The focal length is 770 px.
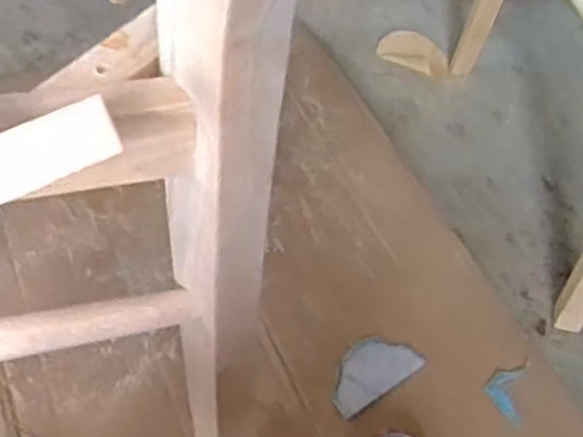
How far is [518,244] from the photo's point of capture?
1.00 meters

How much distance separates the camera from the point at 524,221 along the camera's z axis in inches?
39.97

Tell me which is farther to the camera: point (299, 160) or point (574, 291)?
point (299, 160)

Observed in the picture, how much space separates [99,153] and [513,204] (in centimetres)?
87.1

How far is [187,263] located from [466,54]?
31.60 inches

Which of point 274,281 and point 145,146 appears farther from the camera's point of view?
point 274,281

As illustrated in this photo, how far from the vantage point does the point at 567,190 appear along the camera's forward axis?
3.383 feet

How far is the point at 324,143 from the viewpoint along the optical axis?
43.10 inches

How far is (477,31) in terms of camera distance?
42.30 inches

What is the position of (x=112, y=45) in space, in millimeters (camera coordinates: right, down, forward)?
(-77, -75, 329)

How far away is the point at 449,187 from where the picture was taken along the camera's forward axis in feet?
3.45

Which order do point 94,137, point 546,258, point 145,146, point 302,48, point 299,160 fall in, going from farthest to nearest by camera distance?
point 302,48
point 299,160
point 546,258
point 145,146
point 94,137

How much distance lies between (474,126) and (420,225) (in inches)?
8.69

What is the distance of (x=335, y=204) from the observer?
102.4 cm

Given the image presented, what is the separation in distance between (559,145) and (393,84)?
0.25 m

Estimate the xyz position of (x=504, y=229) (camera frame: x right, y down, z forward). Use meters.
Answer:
(0.278, 0.014, 1.010)

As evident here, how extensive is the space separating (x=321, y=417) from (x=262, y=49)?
61.4 centimetres

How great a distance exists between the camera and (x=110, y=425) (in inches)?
31.15

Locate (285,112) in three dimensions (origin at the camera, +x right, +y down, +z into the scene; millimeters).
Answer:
(-9, -160, 1153)

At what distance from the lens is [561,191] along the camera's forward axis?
1.04 metres

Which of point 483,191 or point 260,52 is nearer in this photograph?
point 260,52

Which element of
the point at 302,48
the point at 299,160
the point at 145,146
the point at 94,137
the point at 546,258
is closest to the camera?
the point at 94,137

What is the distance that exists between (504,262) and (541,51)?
0.42m
